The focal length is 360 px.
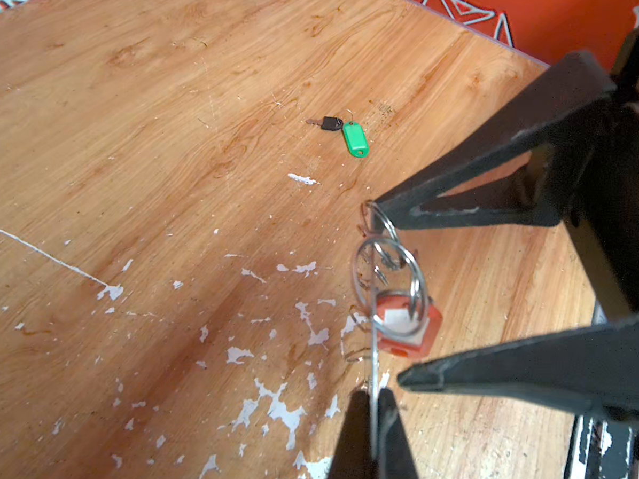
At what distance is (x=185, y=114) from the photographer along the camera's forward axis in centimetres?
39.7

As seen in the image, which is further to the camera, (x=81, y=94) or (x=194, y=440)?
(x=81, y=94)

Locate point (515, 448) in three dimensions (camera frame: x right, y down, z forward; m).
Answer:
(0.143, 0.141, 0.256)

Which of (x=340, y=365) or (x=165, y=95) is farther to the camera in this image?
(x=165, y=95)

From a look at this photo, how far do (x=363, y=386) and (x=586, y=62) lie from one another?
0.240 m

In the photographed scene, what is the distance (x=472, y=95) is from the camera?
43.9 cm

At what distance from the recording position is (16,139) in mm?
371

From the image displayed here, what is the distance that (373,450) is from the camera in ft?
0.248

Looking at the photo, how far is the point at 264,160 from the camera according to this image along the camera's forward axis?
0.372m

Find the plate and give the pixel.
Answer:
[374,367]

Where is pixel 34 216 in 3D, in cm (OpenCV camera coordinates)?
(-23.1, -2.0, 33.3)

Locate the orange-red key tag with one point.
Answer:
[405, 328]

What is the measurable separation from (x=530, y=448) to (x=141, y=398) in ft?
0.900

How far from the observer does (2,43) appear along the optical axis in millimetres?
431

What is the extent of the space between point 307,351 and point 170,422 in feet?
0.317

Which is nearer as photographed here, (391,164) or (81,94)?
(391,164)

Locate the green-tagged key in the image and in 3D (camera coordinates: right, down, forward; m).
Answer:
[355, 139], at (0.041, -0.104, 0.386)

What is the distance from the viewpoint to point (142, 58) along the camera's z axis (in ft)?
1.428

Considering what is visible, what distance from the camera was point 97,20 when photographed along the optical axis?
0.465 meters

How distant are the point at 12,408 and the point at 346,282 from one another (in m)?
0.230
